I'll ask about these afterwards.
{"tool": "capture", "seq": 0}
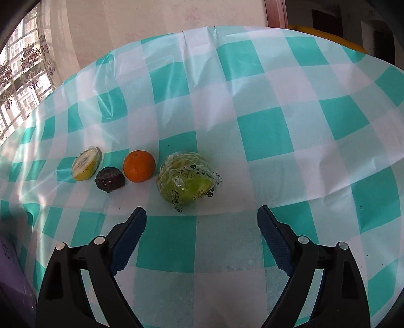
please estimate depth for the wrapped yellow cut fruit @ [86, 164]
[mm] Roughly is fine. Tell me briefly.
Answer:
Close to 195 mm.
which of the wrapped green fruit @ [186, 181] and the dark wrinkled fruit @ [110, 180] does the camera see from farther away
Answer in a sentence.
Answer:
The dark wrinkled fruit is further.
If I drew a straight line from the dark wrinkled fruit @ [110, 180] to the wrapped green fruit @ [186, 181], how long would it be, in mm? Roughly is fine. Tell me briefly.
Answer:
approx 109 mm
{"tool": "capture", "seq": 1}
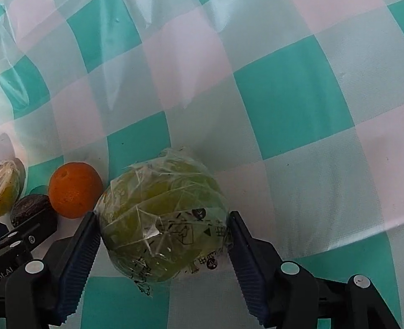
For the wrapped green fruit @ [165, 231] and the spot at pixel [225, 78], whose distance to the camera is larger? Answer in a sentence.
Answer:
The spot at pixel [225, 78] sits farther back.
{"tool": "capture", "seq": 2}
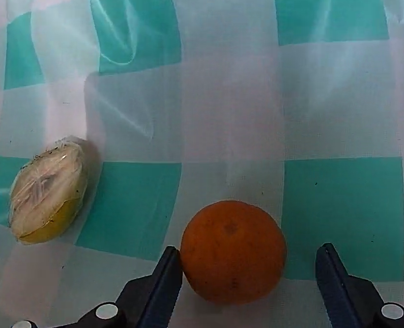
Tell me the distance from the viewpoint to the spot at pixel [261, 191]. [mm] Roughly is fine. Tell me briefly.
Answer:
About 145 mm.
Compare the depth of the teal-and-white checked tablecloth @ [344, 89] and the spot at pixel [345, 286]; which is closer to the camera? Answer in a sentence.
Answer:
The spot at pixel [345, 286] is in front.
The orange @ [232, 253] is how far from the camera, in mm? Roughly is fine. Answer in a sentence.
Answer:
That's 103 mm.
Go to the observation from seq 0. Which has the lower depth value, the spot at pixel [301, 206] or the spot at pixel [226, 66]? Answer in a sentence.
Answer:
The spot at pixel [301, 206] is nearer the lens.
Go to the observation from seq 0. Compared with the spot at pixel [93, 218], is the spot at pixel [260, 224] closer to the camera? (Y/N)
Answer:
Y.
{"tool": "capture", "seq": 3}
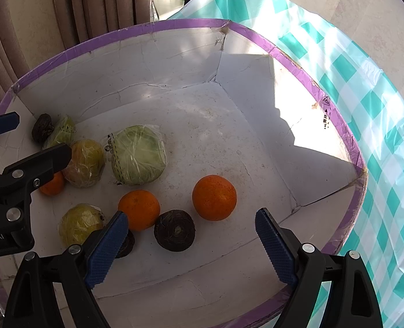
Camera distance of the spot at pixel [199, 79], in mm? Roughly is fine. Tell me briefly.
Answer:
Approximately 269 mm.
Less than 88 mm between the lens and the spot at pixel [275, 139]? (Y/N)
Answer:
N.
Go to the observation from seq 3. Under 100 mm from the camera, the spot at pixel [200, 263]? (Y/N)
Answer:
N.
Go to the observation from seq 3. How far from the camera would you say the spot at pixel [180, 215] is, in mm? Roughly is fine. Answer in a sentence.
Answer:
Its depth is about 164 mm.
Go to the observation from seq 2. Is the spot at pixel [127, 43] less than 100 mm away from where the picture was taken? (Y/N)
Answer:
N.
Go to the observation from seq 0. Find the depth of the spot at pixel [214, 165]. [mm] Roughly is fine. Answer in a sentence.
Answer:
The depth is 180 mm.
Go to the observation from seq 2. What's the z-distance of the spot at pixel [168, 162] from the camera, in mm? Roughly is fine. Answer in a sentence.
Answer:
I'd say 174 mm.
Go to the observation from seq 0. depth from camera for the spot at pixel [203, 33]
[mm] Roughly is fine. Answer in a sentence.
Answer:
I'd estimate 169 mm.
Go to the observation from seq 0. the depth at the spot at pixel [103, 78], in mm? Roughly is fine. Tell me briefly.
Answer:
About 199 mm.
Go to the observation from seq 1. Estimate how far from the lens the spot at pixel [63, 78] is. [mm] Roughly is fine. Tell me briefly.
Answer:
Roughly 202 mm.
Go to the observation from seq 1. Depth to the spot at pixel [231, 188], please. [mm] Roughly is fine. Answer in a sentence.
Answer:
It's roughly 146 mm from the lens.
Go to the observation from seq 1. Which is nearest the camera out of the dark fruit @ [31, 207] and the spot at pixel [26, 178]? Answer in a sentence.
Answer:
The dark fruit @ [31, 207] is closest.
